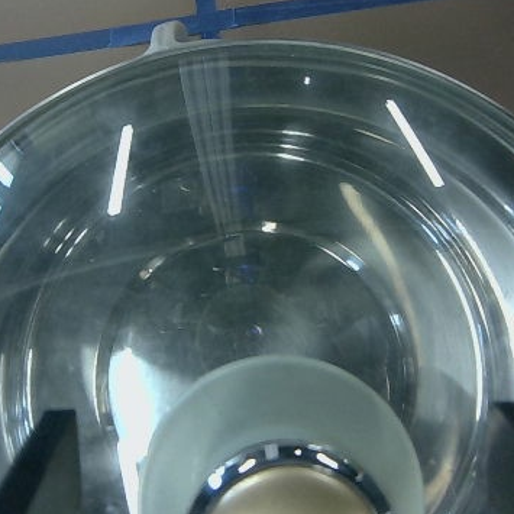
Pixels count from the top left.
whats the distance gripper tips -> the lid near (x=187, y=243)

12.3 centimeters

